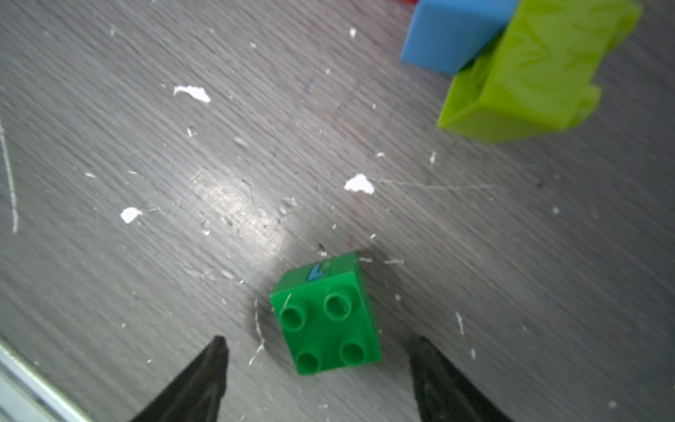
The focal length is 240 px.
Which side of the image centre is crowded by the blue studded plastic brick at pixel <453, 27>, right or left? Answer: right
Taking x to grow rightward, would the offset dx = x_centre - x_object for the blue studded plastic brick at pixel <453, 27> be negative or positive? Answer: negative
